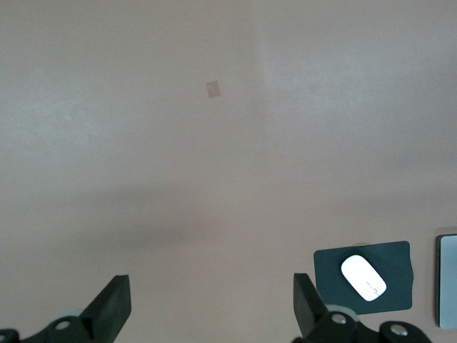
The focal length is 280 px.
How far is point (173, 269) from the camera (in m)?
0.596
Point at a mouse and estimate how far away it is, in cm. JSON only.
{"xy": [364, 277], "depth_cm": 57.6}
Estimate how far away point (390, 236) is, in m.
0.582
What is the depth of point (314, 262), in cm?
59.1
